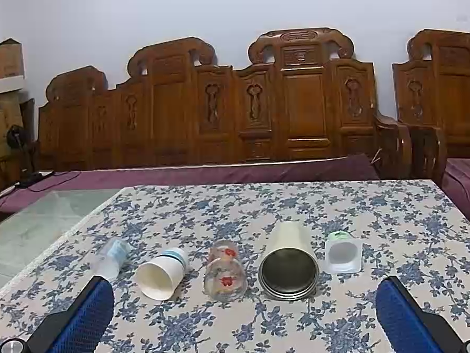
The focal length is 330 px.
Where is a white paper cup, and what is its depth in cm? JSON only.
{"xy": [160, 276], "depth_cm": 49.0}
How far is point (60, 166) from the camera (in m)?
1.92
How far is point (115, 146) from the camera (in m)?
1.81
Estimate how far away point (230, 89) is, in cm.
160.1
